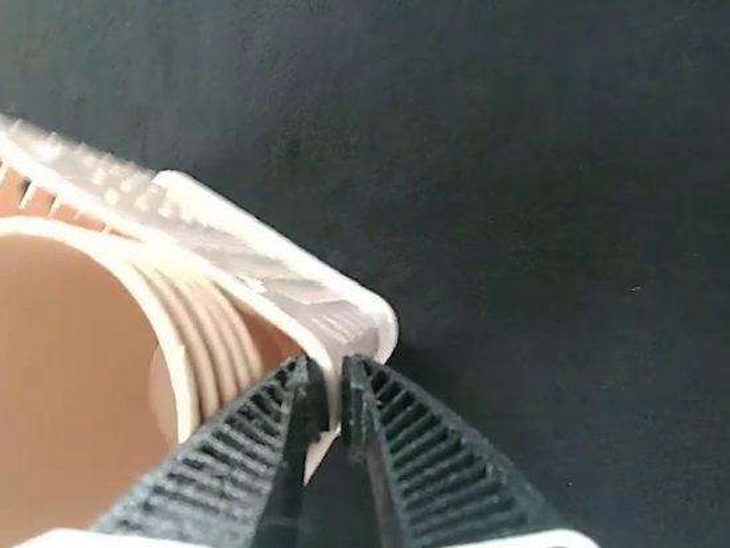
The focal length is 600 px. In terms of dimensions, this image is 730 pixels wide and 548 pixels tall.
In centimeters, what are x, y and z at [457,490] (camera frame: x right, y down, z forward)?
(1.4, 3.3, 9.0)

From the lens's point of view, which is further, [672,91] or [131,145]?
[131,145]

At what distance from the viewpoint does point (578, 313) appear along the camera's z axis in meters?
0.252

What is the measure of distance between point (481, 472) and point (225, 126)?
0.225m

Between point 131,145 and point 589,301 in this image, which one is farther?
point 131,145

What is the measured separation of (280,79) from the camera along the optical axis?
272 millimetres

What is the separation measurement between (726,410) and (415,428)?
0.651 ft

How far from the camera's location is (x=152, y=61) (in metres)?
0.283

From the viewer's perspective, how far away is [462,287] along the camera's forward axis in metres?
0.261

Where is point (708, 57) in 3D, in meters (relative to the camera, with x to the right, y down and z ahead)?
(0.134, -0.085, 0.233)

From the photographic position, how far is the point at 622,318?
0.249 metres

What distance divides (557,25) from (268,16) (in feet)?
0.409

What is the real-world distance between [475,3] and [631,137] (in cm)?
8.4

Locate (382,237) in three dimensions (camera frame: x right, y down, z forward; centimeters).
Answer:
(0.8, -1.7, 26.7)

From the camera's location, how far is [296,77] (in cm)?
27.0

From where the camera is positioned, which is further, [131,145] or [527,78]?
[131,145]

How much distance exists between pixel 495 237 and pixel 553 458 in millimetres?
99

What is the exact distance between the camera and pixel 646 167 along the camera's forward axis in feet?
0.794

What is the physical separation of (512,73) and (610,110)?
42 millimetres

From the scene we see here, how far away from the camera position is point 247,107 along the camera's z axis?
0.905 ft

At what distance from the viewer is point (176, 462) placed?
9.4cm
